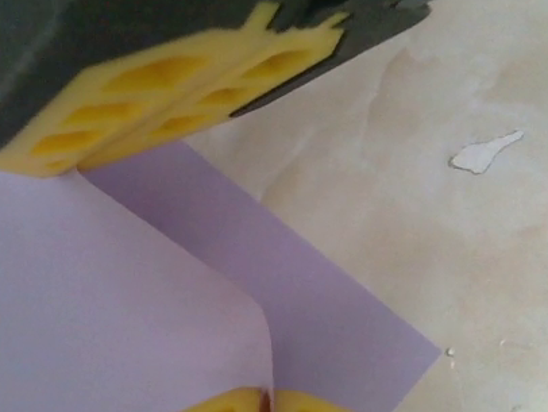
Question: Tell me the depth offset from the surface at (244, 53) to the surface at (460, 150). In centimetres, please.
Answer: Measured from the camera, the surface at (460, 150) sits behind the surface at (244, 53) by 6.4 cm.

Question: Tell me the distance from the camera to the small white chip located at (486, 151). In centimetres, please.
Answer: From the viewpoint of this photo, the small white chip located at (486, 151) is 12.1 cm away.

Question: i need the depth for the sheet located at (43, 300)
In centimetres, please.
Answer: The estimated depth of the sheet located at (43, 300) from the camera is 13.9 cm.

